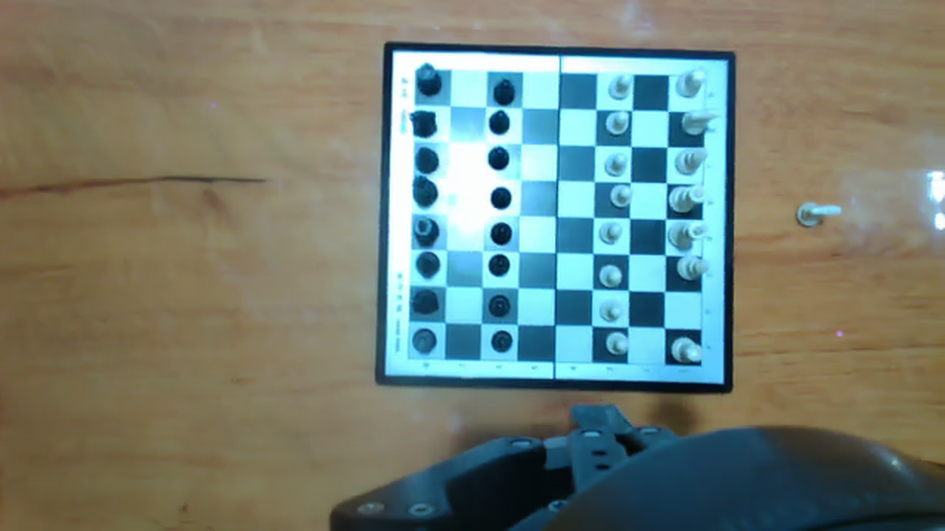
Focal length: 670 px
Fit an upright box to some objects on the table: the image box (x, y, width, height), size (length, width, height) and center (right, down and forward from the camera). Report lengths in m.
1. chessboard: [377, 43, 358, 349]; [0.219, 0.211, 0.028]; [0.052, -0.030, 0.416] m

